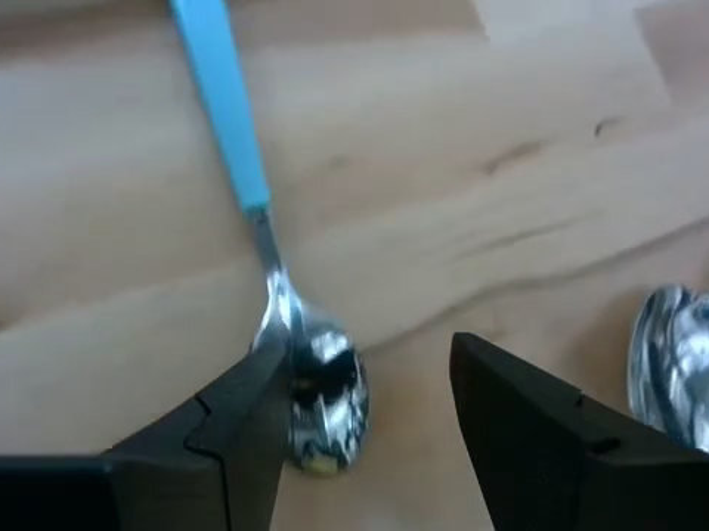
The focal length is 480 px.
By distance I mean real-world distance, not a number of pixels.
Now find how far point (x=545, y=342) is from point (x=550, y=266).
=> approximately 22 mm
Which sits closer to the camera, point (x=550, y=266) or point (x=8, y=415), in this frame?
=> point (x=8, y=415)
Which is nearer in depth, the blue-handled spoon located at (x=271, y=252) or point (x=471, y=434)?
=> point (x=471, y=434)
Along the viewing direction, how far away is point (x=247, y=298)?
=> approximately 125 mm
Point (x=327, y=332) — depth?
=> approximately 122 mm
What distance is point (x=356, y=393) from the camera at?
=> approximately 119 mm
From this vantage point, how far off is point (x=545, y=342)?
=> approximately 136 mm
